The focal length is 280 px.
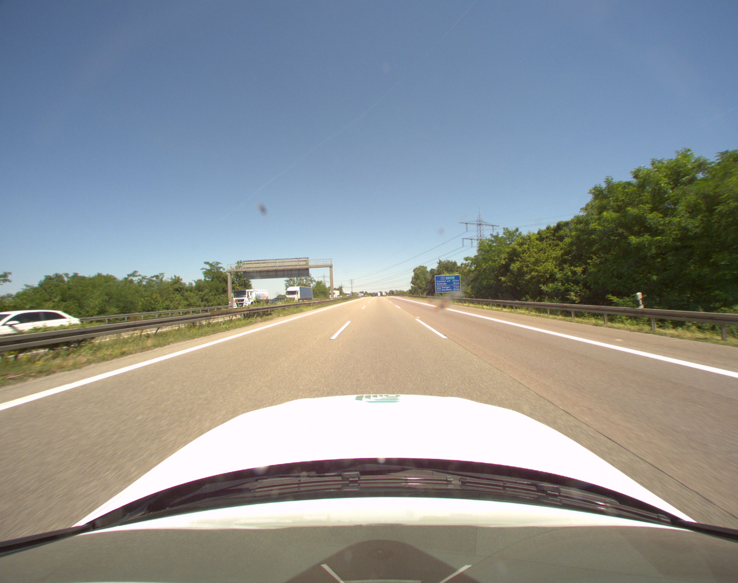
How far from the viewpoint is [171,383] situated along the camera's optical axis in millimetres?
4902

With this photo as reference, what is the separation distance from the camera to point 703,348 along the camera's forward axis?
670 centimetres

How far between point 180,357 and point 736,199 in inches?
723

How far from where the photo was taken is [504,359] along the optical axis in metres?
6.01

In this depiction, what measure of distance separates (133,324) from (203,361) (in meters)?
4.43

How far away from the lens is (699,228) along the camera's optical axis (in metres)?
10.9

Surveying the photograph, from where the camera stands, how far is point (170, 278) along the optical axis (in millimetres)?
41526

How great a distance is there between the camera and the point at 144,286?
38062 mm

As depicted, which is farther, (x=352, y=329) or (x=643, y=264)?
(x=643, y=264)

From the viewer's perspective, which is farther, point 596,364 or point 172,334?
point 172,334

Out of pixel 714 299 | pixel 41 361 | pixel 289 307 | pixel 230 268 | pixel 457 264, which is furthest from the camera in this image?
pixel 457 264

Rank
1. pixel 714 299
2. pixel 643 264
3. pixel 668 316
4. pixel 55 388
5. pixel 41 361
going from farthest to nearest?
pixel 643 264 > pixel 714 299 > pixel 668 316 > pixel 41 361 > pixel 55 388

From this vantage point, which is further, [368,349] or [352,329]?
[352,329]

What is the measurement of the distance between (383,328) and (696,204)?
51.4ft

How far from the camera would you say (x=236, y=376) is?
5142 mm

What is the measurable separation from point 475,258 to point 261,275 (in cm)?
3761

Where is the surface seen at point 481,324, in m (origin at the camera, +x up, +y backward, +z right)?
(-1.53, -12.50, 4.86)

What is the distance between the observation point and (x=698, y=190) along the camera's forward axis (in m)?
10.9

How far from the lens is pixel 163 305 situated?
36925 millimetres

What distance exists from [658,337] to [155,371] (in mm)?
13077

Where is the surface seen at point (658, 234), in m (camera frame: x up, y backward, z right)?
(2.71, -13.58, 14.01)

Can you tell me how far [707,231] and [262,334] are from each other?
1804 centimetres

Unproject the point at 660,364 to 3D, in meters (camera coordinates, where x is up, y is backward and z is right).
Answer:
(-1.44, -5.38, 5.58)
